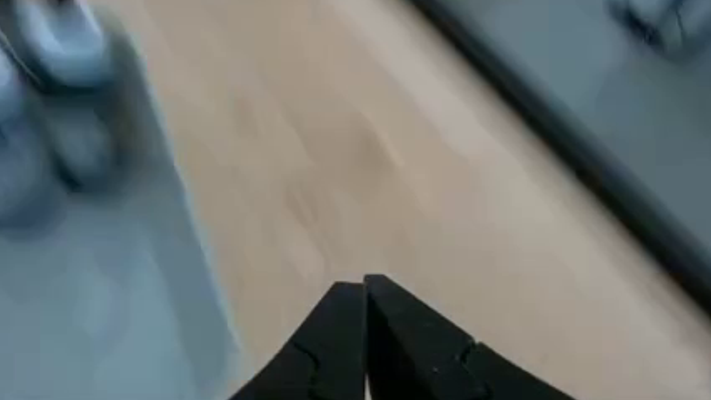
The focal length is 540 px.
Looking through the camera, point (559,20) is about 2.248 metres away.
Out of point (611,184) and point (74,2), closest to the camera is point (74,2).
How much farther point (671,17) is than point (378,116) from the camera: 2.067 metres.
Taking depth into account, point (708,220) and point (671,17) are 1.145 metres apart.
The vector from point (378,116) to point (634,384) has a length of 0.209 metres.
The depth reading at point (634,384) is 0.279 metres.
